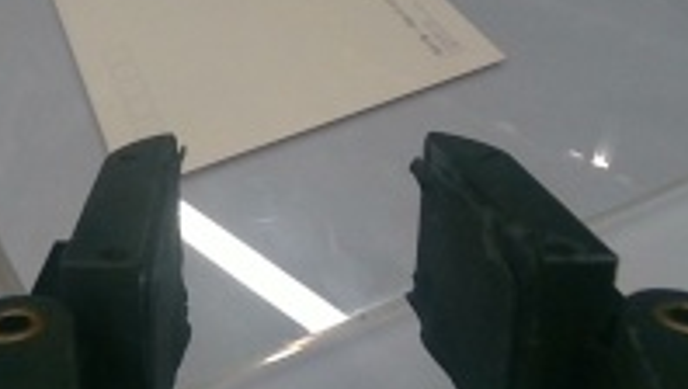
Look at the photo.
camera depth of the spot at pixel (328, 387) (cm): 18.6
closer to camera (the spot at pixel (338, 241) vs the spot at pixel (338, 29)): spot at pixel (338, 241)
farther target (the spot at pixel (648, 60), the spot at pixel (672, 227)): spot at pixel (648, 60)
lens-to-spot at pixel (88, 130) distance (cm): 24.1
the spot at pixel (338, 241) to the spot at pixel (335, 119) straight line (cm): 4.8
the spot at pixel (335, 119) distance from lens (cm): 24.3
